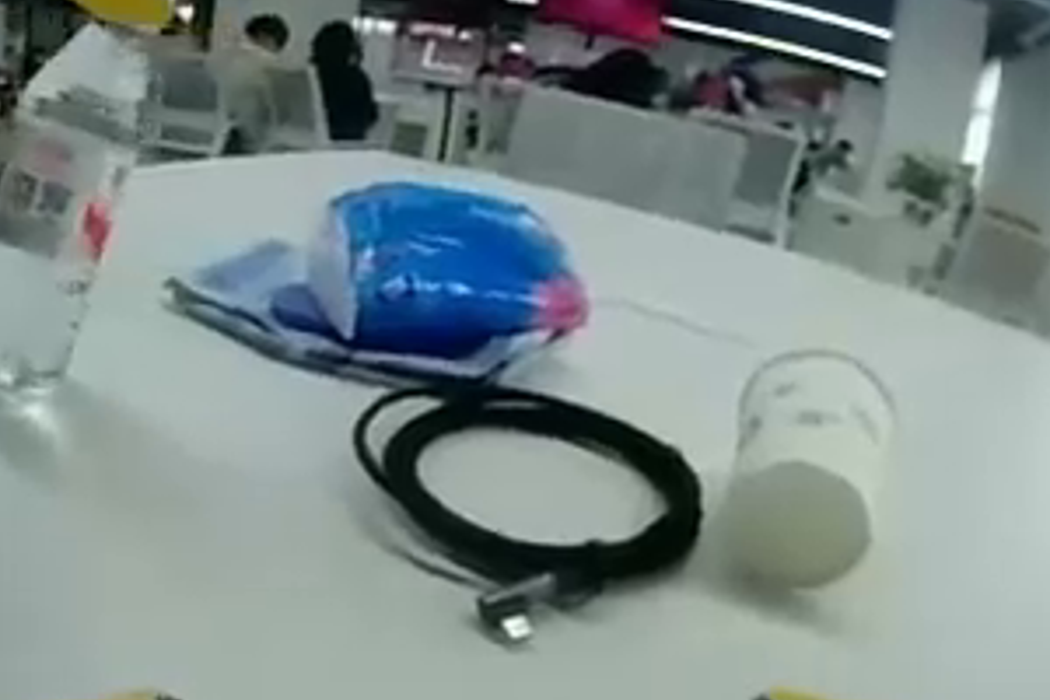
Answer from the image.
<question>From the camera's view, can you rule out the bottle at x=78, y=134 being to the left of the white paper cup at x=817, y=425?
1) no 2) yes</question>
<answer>1</answer>
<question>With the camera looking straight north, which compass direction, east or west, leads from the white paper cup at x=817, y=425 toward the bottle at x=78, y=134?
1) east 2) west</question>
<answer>2</answer>
